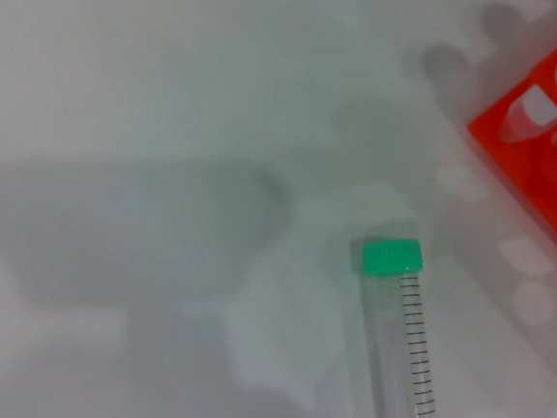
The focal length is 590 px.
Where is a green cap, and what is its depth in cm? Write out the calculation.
Location: (385, 257)
Endpoints: (362, 257), (422, 257)
Apparent size = 422 − 362 = 60 px
True size ≈ 2.1 cm
Depth = focal length × true size / apparent size = 590 × 2.1 / 60 = 20.6 cm
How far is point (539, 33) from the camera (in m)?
0.26
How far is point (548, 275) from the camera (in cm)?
23.3
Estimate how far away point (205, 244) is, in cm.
21.1
